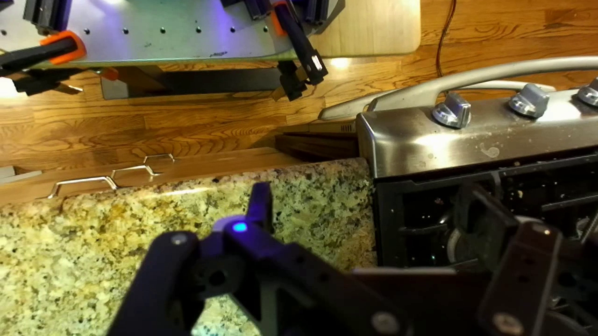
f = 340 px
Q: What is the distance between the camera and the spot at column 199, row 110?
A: 1.26 m
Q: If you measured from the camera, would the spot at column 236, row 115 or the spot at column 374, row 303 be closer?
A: The spot at column 374, row 303
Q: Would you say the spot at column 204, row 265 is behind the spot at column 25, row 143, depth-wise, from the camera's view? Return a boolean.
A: False
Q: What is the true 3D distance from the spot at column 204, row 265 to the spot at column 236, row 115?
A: 1.22 m
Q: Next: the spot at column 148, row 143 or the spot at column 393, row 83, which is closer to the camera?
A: The spot at column 148, row 143
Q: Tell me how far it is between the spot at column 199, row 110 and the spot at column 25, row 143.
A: 0.57 m
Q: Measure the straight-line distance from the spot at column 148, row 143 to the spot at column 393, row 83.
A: 0.99 m
